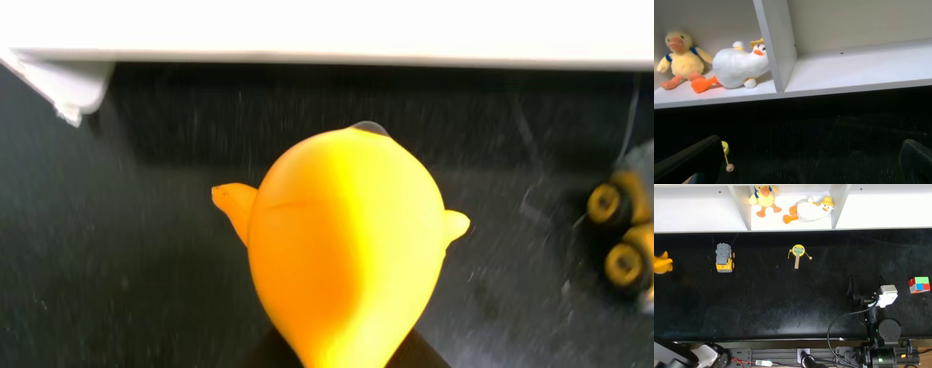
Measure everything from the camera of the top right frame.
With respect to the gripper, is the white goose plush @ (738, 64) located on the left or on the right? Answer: Left.
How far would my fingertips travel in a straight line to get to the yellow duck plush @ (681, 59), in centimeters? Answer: 43.7 cm.
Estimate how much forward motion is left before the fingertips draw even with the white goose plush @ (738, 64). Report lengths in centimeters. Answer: 23.0 cm.
